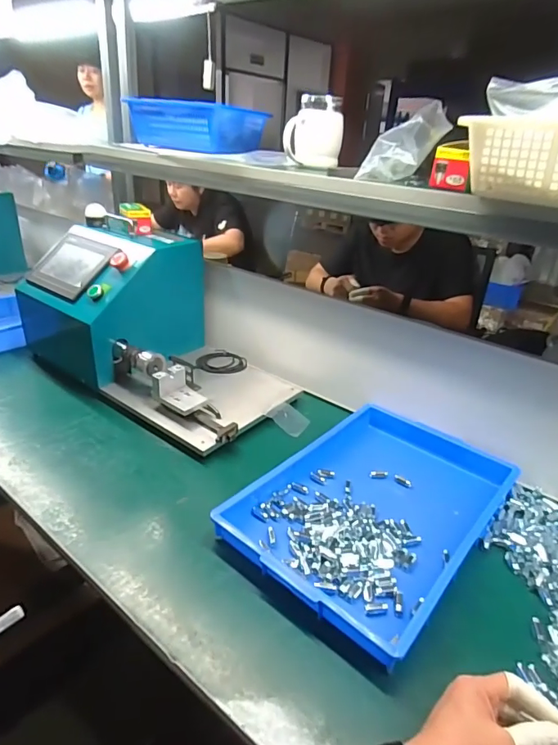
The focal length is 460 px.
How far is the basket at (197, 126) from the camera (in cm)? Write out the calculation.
Edge pixels: (123, 101), (270, 117)
Actual size ≈ 35.1 cm
Apparent size = √((270 − 123)² + (117 − 101)²) = 148 px
Depth = focal length × actual size / apparent size = 460 × 35.1 / 148 = 109.1 cm
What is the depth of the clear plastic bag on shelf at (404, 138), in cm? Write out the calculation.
Edge pixels: (438, 100), (371, 182)
Actual size ≈ 16.4 cm
Apparent size = √((438 − 371)² + (182 − 100)²) = 106 px
Depth = focal length × actual size / apparent size = 460 × 16.4 / 106 = 71.2 cm
